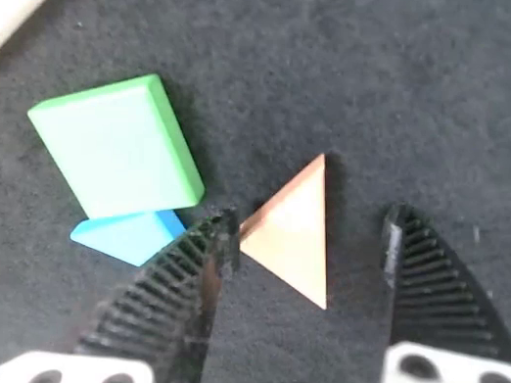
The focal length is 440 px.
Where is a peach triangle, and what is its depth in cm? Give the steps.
Location: (294, 228)
Endpoints: (240, 232), (325, 231)
Span in the image = sqrt((325 - 240)^2 + (232 - 231)^2) = 85 px
Actual span ≈ 2.5 cm
Distance from the camera = focal length * actual span / span in the image = 440 * 2.5 / 85 = 12.9 cm
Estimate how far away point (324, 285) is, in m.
0.130
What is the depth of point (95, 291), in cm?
16.0
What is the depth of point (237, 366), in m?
0.168
